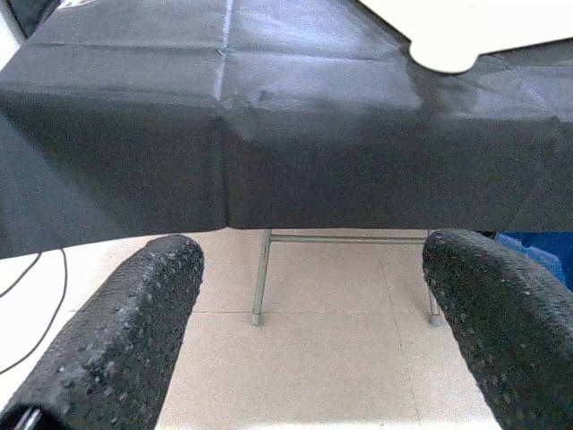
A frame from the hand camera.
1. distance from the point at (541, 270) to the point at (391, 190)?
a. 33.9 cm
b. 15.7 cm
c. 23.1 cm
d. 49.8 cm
c.
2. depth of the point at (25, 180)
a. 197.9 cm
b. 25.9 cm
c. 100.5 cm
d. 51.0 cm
b.
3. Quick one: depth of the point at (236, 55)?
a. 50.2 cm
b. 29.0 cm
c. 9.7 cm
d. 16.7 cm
b.
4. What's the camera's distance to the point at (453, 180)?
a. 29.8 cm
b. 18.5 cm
a.
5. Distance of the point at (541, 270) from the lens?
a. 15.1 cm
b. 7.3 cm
b.
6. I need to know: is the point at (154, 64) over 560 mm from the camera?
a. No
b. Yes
a.
